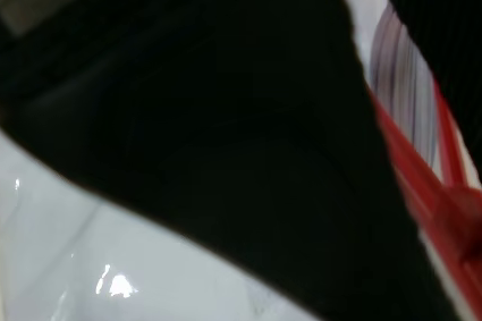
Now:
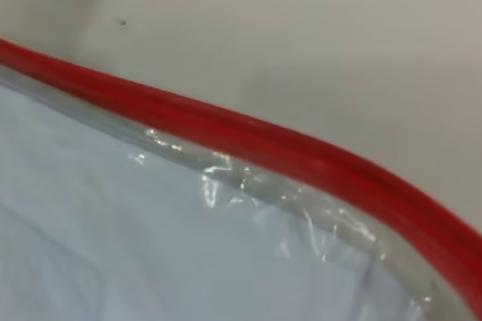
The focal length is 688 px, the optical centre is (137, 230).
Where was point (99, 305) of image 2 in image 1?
out of view
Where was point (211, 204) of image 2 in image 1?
out of view
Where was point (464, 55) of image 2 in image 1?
out of view
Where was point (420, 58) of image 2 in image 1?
out of view
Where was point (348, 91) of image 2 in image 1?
out of view
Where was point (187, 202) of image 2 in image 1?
out of view
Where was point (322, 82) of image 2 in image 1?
out of view
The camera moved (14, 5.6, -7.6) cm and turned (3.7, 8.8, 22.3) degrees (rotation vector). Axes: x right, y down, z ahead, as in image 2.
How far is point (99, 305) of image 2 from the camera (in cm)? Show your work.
Match in image 1: out of view, so can't triangulate
Estimated depth ≈ 27.9 cm
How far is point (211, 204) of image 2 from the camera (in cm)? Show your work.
Match in image 1: out of view, so can't triangulate
Estimated depth ≈ 26.9 cm
